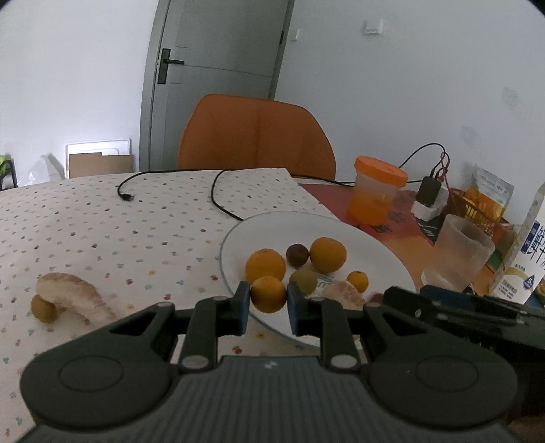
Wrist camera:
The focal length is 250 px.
Work out how far the small orange at <267, 293> is from the camera's viewpoint.
(A) 13.9 centimetres
(B) 27.0 centimetres
(A)
Work out how far the spot at <260, 80> is from the camera's viewpoint.
(A) 103.3 centimetres
(B) 152.2 centimetres
(C) 70.1 centimetres
(B)
Work out how far the spot at <296, 74> is from the camera's viewpoint.
(A) 72.3 centimetres
(B) 136.3 centimetres
(B)
Work out how far the spot at <170, 341> is from the camera's viewpoint.
(A) 8.2 centimetres
(B) 17.2 centimetres
(A)
Work out how far the spot at <338, 257> is from the camera's viewpoint.
(A) 27.3 centimetres
(B) 19.4 centimetres
(C) 38.4 centimetres
(A)
Work out how far the spot at <321, 16> is from the camera's viewpoint.
(A) 49.5 centimetres
(B) 105.4 centimetres
(C) 224.8 centimetres
(B)
